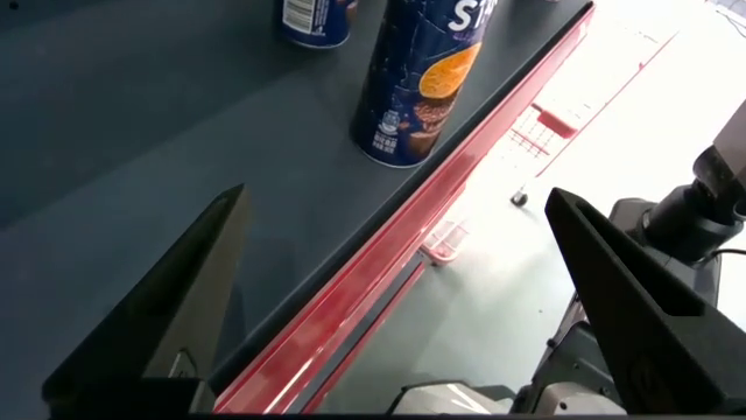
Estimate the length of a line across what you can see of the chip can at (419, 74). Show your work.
Actual span ≈ 5.7 cm
Edges: (373, 57), (459, 89)
Span in the image = sqrt((459 - 373)^2 + (89 - 57)^2) = 92 px
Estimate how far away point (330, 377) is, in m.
0.959
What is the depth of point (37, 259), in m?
0.193
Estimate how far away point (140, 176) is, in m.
0.229
